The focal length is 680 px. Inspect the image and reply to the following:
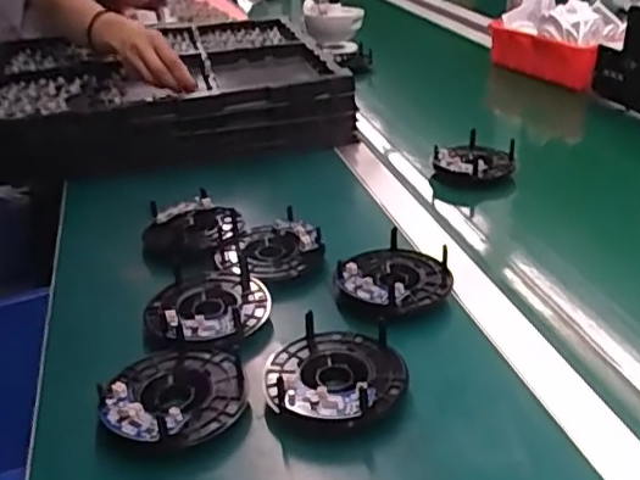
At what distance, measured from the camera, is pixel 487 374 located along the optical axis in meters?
0.510

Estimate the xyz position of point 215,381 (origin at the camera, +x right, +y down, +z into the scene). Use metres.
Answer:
(-0.076, 0.103, 0.497)

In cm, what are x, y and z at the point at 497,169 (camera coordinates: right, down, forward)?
(21.0, -8.3, 80.7)

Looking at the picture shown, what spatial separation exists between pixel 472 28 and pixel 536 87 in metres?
0.216

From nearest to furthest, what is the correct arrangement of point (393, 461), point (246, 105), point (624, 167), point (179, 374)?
1. point (393, 461)
2. point (179, 374)
3. point (246, 105)
4. point (624, 167)

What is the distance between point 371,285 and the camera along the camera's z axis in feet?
1.898

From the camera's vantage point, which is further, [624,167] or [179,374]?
[624,167]

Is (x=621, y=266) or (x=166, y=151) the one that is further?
(x=621, y=266)

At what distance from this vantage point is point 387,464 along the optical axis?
44.7 cm

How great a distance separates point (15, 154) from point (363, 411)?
673 millimetres

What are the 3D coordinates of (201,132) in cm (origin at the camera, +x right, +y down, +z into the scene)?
(-15.2, -13.8, 87.8)

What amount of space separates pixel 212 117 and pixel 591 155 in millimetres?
647

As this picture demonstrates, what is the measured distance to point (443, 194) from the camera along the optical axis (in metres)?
0.787

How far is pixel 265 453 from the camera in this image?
1.483 feet

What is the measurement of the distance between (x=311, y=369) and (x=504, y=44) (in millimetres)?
877

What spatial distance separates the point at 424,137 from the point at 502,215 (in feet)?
0.874

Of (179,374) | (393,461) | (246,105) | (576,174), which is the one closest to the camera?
(393,461)

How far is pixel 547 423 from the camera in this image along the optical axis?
1.473 ft

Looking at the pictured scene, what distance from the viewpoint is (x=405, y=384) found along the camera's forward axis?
481 millimetres

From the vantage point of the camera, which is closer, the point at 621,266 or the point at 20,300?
the point at 20,300

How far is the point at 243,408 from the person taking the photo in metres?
0.474

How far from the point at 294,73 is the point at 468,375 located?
2.247 ft

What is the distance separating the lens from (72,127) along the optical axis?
837 millimetres
